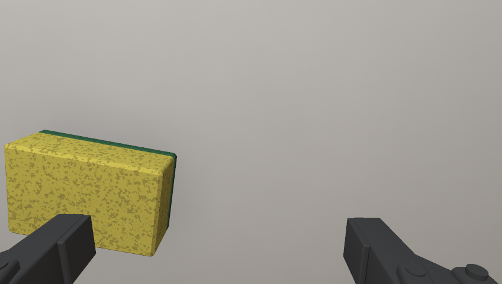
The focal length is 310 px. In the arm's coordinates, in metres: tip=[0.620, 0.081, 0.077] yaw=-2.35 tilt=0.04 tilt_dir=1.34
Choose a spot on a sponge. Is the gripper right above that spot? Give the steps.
Sponge: at (91, 187)
Going straight down, the gripper lands at: (240, 143)
Error right in the picture ≈ -0.088 m
Error up in the picture ≈ -0.018 m
Picture right, in the arm's axes = (cos(yaw), sin(yaw)) = (cos(-2.35), sin(-2.35)) = (-0.703, -0.711)
Picture up, in the arm's axes = (-sin(yaw), cos(yaw)) = (0.711, -0.703)
Move = error right · picture right + error up · picture up = -0.088 · (-0.703, -0.711) + (-0.018) · (0.711, -0.703) = (0.049, 0.075) m
Target = tip + move = (0.620, 0.081) + (0.049, 0.075) = (0.669, 0.156) m
Distance to move = √(0.049² + 0.075²) = 0.090 m
Lined up (within 0.02 m)? 0.090 ≥ 0.02, so no
